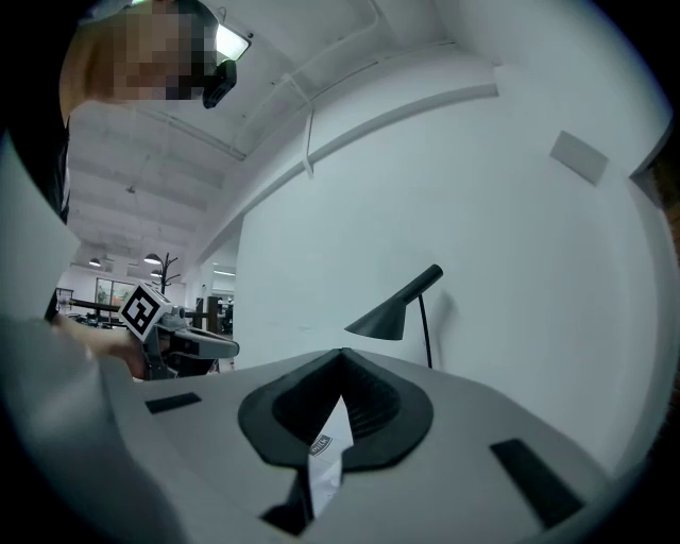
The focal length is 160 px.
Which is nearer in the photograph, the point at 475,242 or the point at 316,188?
the point at 475,242

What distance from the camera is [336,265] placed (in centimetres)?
74.7

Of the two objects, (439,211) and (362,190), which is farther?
(362,190)

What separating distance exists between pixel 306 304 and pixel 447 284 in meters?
0.645

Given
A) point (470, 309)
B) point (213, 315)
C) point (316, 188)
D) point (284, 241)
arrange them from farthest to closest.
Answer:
point (213, 315) > point (284, 241) > point (316, 188) > point (470, 309)

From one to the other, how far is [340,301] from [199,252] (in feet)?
12.733

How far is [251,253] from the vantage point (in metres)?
1.282

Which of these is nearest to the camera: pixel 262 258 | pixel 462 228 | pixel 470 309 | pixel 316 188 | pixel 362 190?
pixel 470 309

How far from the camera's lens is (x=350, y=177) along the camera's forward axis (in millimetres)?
795

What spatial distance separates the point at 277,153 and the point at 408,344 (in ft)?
6.140

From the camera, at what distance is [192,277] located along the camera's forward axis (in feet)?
11.756

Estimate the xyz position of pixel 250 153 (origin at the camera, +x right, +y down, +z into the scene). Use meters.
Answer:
(-1.434, -1.844, 1.970)

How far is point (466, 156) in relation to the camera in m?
0.473

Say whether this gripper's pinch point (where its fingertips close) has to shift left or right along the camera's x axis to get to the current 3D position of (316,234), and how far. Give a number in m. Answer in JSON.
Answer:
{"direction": "left", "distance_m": 0.135}

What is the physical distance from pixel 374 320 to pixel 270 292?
0.843 m

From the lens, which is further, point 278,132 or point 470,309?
point 278,132

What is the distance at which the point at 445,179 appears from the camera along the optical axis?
0.521 metres

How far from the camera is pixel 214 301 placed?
2.090 m

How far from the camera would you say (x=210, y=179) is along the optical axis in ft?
7.952

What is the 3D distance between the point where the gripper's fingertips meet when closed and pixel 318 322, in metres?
0.682

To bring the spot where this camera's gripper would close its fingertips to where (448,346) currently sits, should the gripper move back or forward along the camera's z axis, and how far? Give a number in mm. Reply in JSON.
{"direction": "forward", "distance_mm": 331}

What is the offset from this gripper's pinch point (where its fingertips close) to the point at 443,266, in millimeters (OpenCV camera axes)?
(354, -71, 388)

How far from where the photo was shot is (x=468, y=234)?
0.459 meters

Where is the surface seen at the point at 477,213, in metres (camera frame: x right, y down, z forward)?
(0.474, -0.205, 0.445)

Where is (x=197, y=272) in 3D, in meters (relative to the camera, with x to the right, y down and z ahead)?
(-4.144, 0.032, 3.669)

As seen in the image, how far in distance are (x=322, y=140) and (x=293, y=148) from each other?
0.402 metres

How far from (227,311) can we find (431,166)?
6.776m
